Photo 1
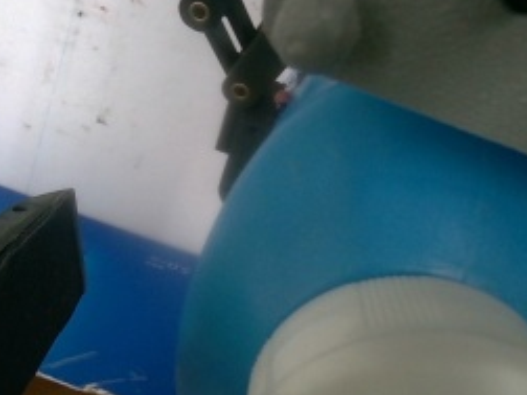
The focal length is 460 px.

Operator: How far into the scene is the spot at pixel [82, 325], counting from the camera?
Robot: 9.8 in
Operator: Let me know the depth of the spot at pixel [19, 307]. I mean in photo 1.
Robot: 3.4 in
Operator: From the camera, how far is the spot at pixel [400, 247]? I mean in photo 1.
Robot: 1.8 in
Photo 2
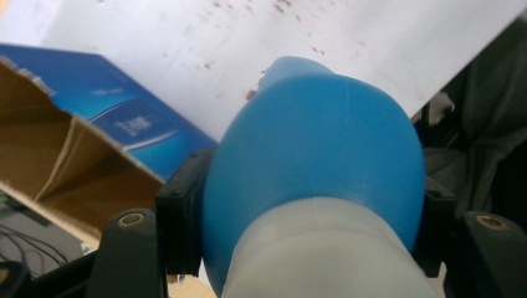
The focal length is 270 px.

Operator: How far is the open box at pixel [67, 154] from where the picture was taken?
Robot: 9.5 in
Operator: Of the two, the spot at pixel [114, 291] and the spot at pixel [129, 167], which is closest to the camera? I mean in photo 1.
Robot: the spot at pixel [114, 291]
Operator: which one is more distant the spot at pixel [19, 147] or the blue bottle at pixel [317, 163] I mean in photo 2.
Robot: the spot at pixel [19, 147]
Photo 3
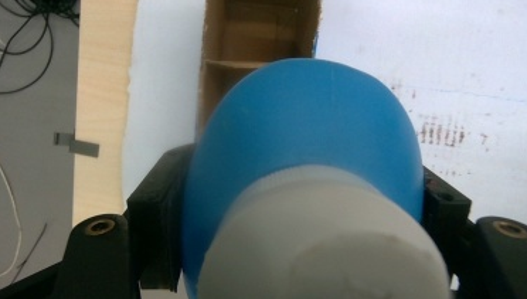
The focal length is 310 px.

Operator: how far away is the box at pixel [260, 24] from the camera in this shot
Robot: 16.4 in
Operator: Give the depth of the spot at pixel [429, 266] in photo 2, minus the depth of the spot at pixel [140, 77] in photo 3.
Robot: -14.2 in
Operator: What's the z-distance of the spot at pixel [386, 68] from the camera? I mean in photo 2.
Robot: 14.1 in
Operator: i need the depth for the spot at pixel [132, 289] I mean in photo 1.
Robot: 11.6 in
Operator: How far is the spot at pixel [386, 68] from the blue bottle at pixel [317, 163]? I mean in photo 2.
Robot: 13.6 in
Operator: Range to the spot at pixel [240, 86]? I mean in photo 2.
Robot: 14.6 in
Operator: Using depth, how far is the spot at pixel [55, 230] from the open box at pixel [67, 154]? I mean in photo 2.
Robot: 52.5 in
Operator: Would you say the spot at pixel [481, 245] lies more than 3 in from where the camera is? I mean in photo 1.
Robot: no
